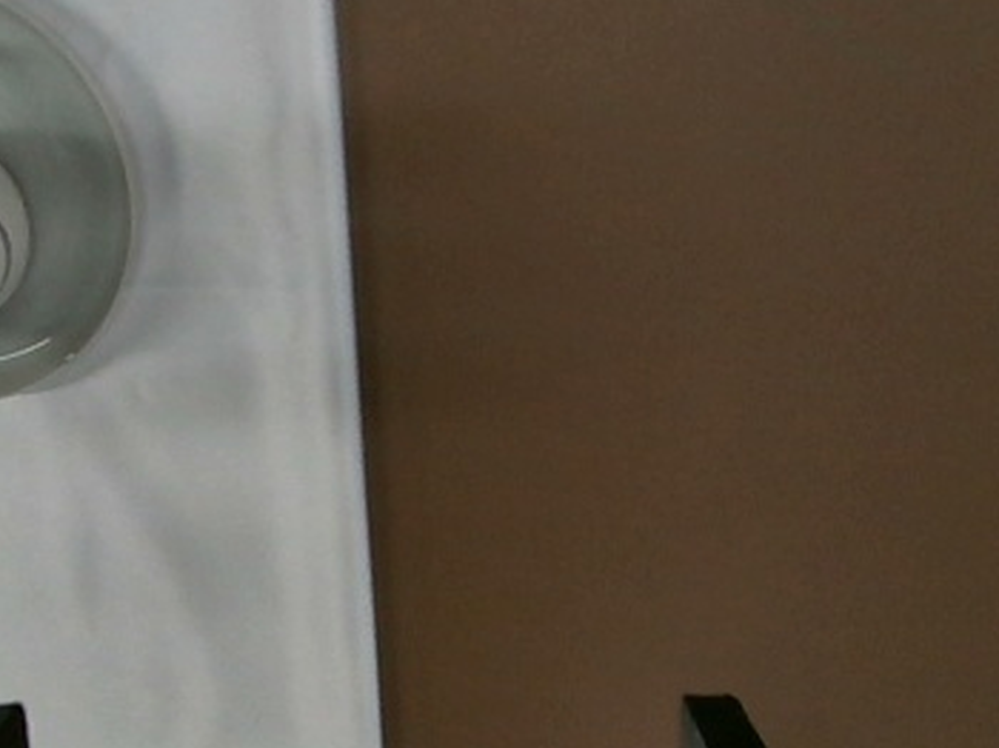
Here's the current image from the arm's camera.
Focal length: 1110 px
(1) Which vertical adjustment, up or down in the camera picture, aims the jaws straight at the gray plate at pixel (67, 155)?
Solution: up
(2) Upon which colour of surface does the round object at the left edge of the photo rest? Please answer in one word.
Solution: White
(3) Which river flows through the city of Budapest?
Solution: The Danube
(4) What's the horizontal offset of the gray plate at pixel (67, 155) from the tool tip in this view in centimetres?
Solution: left 13.8 cm
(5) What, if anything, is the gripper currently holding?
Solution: Nothing
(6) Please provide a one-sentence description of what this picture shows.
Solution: The picture shows a partly visible round, grayish object on a white, cloth-like surface at the left, a plain brown surface at the right, and the dark tips of a gripper at the bottom edge.
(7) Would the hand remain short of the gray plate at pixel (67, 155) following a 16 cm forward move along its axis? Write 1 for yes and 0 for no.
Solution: 1
